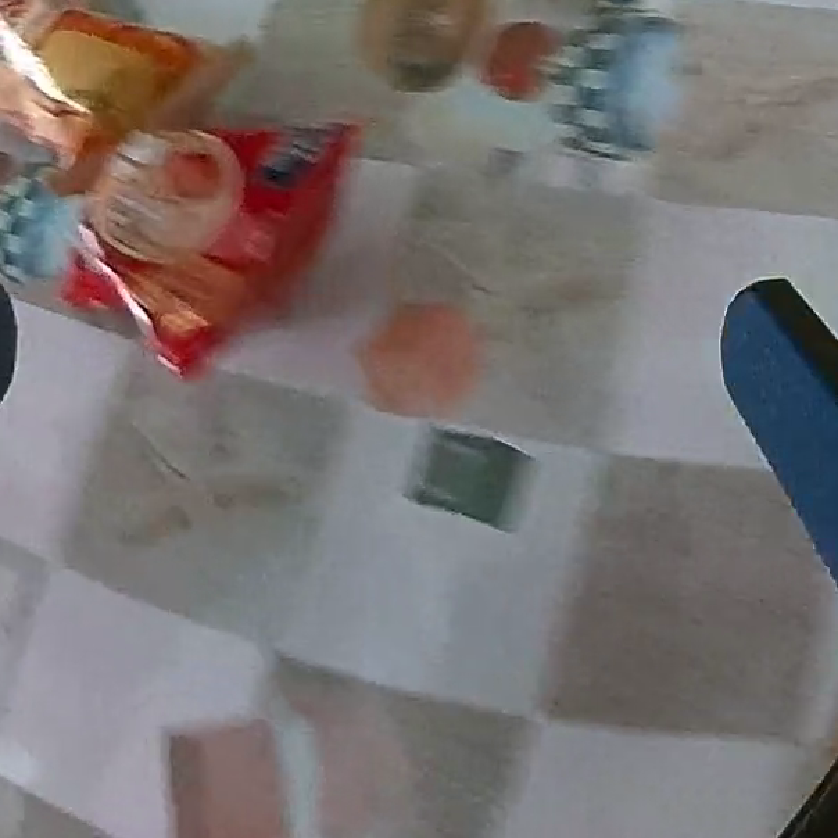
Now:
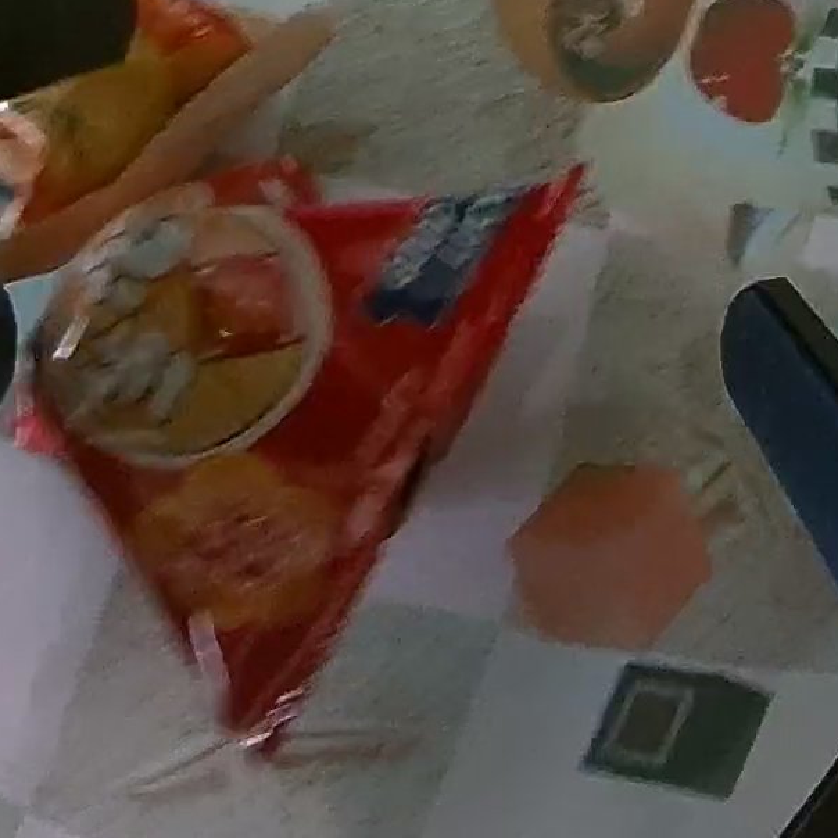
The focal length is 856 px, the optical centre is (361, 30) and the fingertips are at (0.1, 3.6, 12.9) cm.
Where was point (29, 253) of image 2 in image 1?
[78, 179]
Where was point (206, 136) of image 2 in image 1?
[181, 112]
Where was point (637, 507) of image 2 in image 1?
[438, 330]
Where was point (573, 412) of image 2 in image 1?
[396, 272]
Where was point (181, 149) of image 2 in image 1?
[164, 115]
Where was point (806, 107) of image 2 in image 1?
[548, 90]
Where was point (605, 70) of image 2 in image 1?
[423, 72]
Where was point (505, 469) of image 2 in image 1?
[351, 306]
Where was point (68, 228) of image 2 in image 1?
[101, 162]
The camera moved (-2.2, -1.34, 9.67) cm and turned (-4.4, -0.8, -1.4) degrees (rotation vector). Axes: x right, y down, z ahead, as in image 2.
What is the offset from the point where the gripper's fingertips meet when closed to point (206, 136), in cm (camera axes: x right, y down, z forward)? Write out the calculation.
Same point in image 1: (181, 112)
Lens distortion: small
With the camera's turn undone = (181, 112) rotated by (4.4, 0.8, 1.4) degrees = (193, 42)
Parallax in y = 42 - 136 = -94 px
Pixels from centre = 42 - 30 = 12 px
Depth = (focal length * move down - pixels from centre * move ahead) / parallax = (856 * (-1.34) - 12 * 9.67) / (-94) = (-1147.04 - 116.04) / (-94) = -1263.08 / (-94) = 13.4 cm
Right of the camera = (x - centre x) * depth / focal length = (206 - 361) * 13.4 / 856 = -2.4 cm
Down from the camera = (y - centre y) * depth / focal length = (136 - 30) * 13.4 / 856 = 1.7 cm
Offset = (right, down, depth) - fingertips = (-2.4, 1.7, 13.4) - (0.1, 3.6, 12.9) = (-2.5, -1.9, 0.5) cm
Would closing now pinch that exact spot? maybe
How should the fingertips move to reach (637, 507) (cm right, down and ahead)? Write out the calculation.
Same point in image 1: (438, 330)
Lens distortion: too large to triangulate
Depth ≈ 11.0 cm
Right of the camera ≈ 4.2 cm
Down from the camera ≈ 7.2 cm
Offset = (right, down, depth) - fingertips = (4.2, 7.2, 11.0) - (0.1, 3.6, 12.9) = (4.1, 3.6, -1.9) cm
Would closing now pinch that exact spot? no
